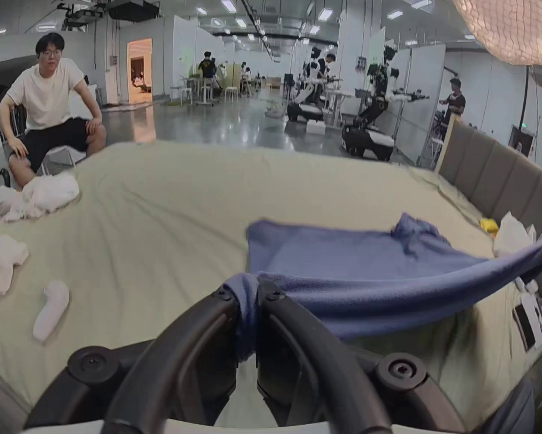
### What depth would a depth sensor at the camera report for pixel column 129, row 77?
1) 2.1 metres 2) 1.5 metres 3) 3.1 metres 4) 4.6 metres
4

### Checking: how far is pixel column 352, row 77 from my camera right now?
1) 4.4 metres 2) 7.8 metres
1

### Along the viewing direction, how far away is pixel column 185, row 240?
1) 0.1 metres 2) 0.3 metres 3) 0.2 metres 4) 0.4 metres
4

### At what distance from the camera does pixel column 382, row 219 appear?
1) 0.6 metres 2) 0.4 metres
1

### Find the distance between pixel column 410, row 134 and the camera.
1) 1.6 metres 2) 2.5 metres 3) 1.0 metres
2

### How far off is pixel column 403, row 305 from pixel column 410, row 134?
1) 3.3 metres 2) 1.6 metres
1

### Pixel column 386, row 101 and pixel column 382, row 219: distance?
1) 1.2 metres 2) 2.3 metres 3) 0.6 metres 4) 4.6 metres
2

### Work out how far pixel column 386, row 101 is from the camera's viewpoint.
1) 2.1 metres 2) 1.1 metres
1

